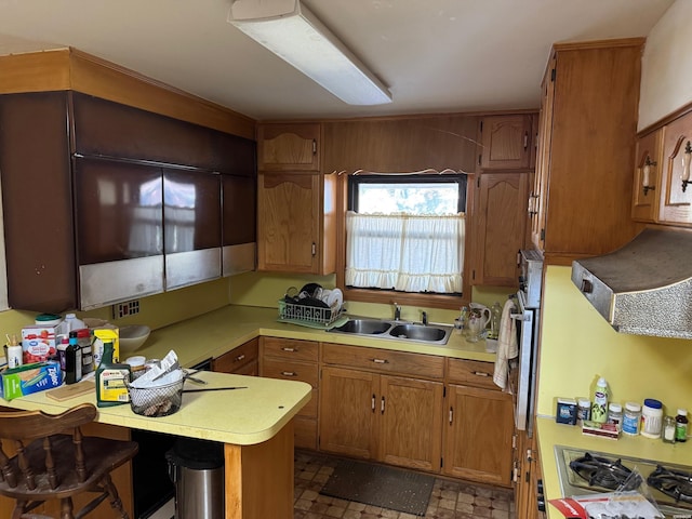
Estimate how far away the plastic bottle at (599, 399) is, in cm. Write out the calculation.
Edge pixels: (601, 376), (598, 423)
Physical size ≈ 18.9 cm
Size in the image = √((601 − 598)² + (423 − 376)²) = 47 px
Focal length ≈ 480 px
Depth = focal length × physical size ÷ size in the image = 480 × 18.9 ÷ 47 = 193.0 cm
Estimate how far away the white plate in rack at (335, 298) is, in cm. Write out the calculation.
Edge pixels: (336, 287), (336, 310)
Physical size ≈ 16.7 cm
Size in the image = 310 − 287 = 23 px
Depth = focal length × physical size ÷ size in the image = 480 × 16.7 ÷ 23 = 348.5 cm
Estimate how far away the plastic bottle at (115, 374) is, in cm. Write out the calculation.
Edge pixels: (111, 341), (113, 406)
Physical size ≈ 24.5 cm
Size in the image = √((113 − 111)² + (406 − 341)²) = 65 px
Depth = focal length × physical size ÷ size in the image = 480 × 24.5 ÷ 65 = 180.9 cm
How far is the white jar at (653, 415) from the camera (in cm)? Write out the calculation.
Edge pixels: (653, 398), (651, 438)
Physical size ≈ 15.5 cm
Size in the image = √((653 − 651)² + (438 − 398)²) = 40 px
Depth = focal length × physical size ÷ size in the image = 480 × 15.5 ÷ 40 = 186.0 cm
